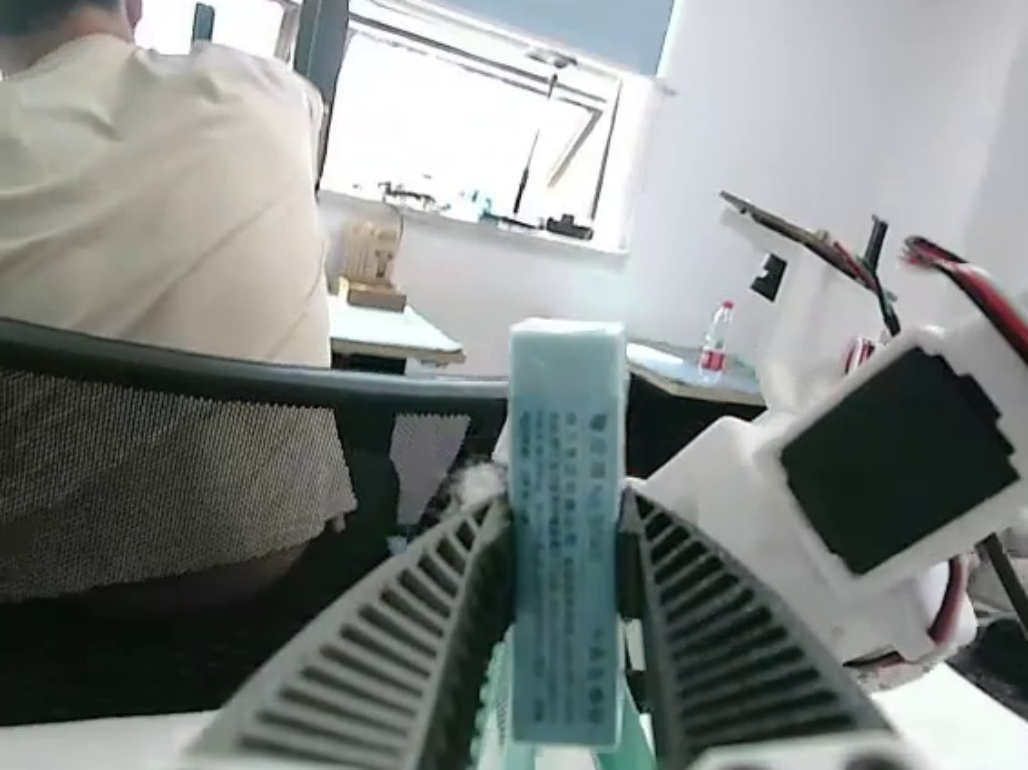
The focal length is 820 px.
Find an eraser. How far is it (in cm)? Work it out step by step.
Position in the image: (569, 460)
Endpoints: (514, 534), (614, 536)
Apparent size = sqrt((614 - 514)^2 + (536 - 534)^2) = 100 px
Real size ≈ 1.6 cm
Distance = focal length * real size / apparent size = 820 * 1.6 / 100 = 13.1 cm
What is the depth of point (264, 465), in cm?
60.7
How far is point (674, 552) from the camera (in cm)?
11.2
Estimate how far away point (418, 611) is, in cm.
9.9
